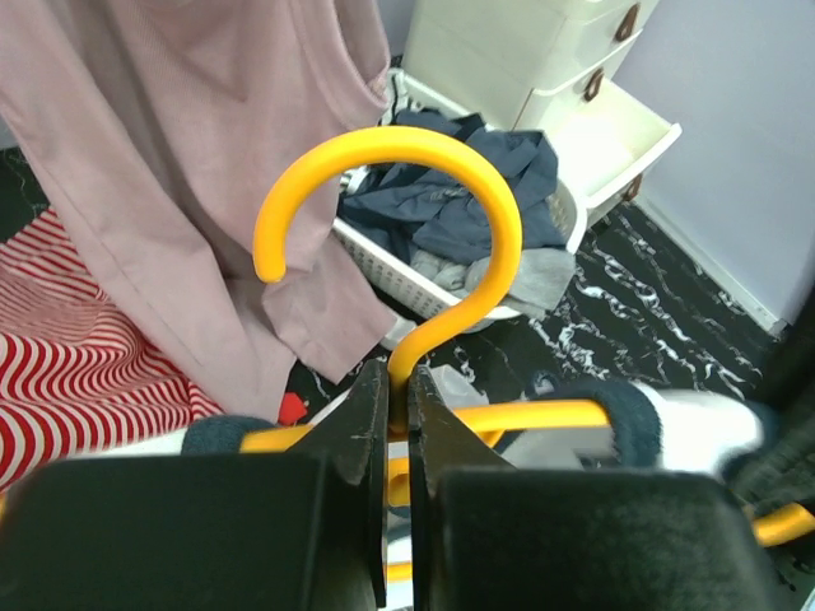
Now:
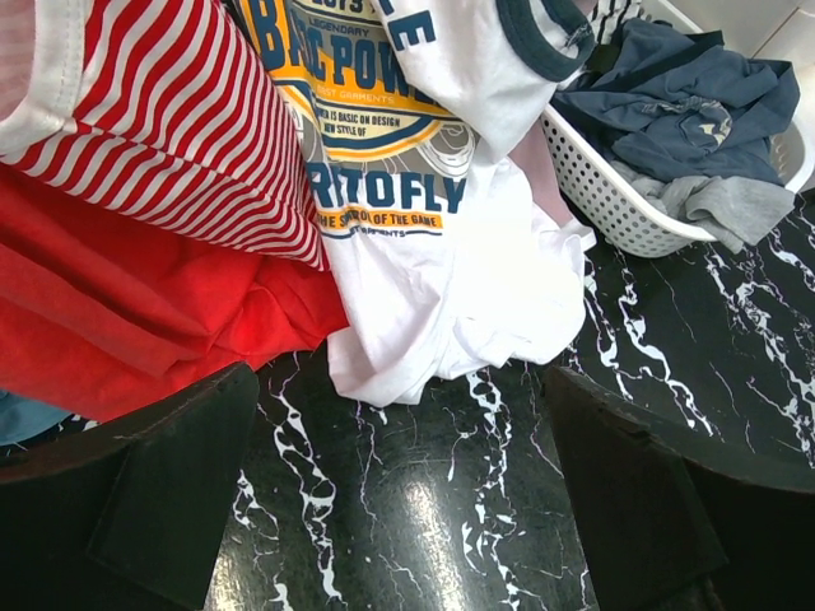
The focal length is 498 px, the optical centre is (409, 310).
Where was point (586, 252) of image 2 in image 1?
hidden
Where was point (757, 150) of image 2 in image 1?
[538, 213]
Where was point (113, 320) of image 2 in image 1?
out of view
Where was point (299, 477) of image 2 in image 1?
out of view
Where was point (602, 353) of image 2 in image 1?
hidden
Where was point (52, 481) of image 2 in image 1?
on the gripper
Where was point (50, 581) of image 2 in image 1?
on the gripper
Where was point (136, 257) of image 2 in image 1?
out of view
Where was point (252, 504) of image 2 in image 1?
out of view
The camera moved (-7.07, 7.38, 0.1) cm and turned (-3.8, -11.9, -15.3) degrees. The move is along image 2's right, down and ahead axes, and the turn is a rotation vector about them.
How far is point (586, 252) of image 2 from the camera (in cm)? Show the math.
Match in image 1: hidden, so can't triangulate
Depth by eye ≈ 50.0 cm
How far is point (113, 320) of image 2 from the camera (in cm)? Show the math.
Match in image 1: out of view, so can't triangulate
Depth by eye ≈ 26.1 cm
